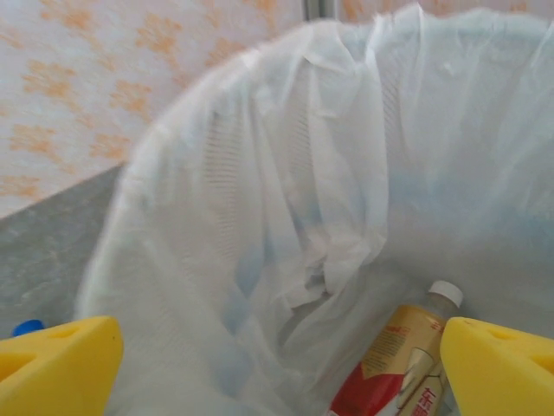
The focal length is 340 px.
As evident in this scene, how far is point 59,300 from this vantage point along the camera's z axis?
43.7cm

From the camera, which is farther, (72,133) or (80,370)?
(72,133)

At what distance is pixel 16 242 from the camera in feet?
1.618

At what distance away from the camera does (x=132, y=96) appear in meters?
0.463

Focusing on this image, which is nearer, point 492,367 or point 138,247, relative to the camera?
point 492,367

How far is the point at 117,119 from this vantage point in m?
0.480

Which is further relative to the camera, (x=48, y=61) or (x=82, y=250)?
(x=82, y=250)

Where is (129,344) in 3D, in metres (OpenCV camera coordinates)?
(-0.058, 0.054, 0.129)

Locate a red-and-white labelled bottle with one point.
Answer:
(400, 357)

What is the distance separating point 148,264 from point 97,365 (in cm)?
5.5

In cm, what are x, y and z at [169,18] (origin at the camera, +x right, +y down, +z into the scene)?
(-13.4, -22.5, 40.4)

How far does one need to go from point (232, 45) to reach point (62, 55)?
0.677 ft

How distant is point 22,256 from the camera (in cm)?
48.0

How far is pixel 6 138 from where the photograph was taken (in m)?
0.437

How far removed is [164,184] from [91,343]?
68mm

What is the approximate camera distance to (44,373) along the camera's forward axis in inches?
2.57

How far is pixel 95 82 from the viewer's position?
428 millimetres

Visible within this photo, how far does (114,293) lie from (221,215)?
0.201ft
